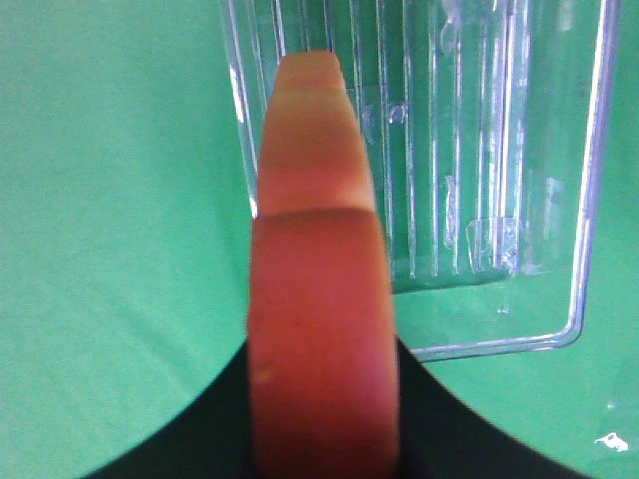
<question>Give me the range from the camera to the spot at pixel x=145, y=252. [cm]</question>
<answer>24 cm</answer>
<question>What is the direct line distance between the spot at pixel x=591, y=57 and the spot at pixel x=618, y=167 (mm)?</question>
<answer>56 mm</answer>
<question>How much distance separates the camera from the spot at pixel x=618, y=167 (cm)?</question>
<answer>24 cm</answer>
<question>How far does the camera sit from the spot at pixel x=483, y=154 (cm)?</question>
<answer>24 cm</answer>
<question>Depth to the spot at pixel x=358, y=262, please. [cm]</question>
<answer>6 cm</answer>
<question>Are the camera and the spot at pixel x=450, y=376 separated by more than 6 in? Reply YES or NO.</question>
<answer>YES</answer>
